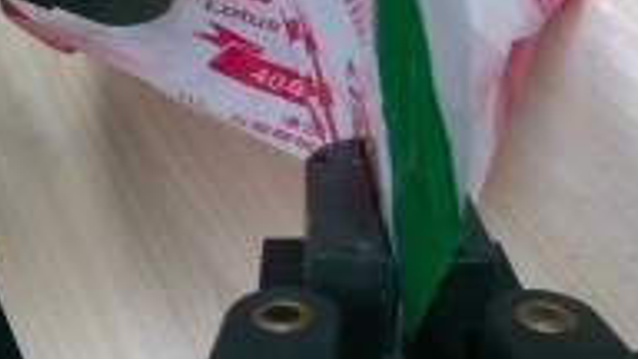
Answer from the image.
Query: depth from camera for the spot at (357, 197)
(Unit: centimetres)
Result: ~9.3 cm
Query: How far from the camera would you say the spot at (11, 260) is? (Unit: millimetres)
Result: ~254 mm
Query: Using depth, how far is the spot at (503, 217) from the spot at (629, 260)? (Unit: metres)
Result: ~0.035 m
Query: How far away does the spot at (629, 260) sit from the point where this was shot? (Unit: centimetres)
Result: ~19.3 cm
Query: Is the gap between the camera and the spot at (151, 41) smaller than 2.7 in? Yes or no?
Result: no
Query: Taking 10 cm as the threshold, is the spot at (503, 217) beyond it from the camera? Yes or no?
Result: yes
